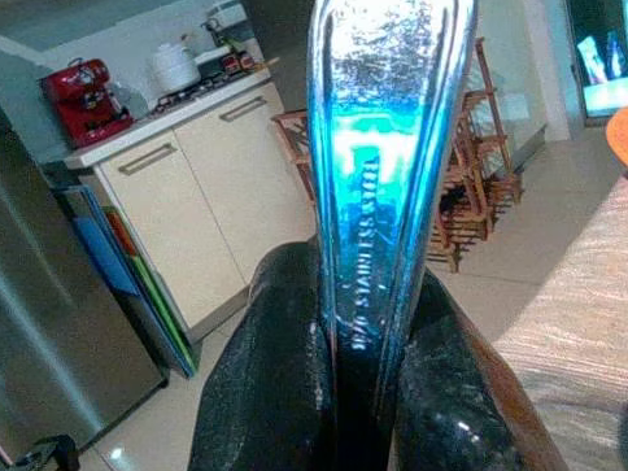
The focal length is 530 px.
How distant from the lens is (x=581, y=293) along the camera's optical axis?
0.715 ft

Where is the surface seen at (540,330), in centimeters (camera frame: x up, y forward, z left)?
(-3.7, 20.8, -8.8)

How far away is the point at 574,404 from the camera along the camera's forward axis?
18.1 cm

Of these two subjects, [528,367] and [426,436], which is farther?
[528,367]

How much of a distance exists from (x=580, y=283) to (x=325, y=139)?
188mm

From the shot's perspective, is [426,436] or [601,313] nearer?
[426,436]

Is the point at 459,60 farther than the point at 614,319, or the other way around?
the point at 614,319

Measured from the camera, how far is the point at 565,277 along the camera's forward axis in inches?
9.09

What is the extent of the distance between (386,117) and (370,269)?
2.1 cm

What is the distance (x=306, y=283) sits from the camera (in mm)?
77

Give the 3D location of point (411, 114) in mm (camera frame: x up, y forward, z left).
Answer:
(16, 71, -13)

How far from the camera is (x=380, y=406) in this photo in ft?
0.229

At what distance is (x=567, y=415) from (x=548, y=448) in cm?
14.2

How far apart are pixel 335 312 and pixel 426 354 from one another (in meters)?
0.013

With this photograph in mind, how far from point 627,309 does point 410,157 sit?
171 millimetres

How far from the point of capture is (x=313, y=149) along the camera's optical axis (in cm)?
7.4

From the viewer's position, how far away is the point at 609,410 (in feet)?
0.572

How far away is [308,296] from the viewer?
74 millimetres

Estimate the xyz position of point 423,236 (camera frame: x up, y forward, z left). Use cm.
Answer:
(0.0, 6.9, -1.4)

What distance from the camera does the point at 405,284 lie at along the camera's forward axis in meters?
0.068
